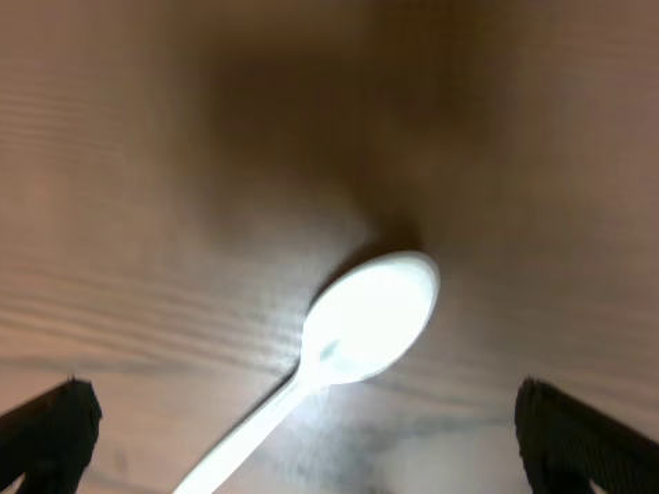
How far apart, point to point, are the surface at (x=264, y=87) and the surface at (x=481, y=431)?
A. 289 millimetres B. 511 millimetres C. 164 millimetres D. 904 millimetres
C

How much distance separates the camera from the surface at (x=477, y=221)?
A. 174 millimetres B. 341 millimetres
A

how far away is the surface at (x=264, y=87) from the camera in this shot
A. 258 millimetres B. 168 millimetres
B

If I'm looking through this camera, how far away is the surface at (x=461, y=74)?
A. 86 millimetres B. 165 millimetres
B

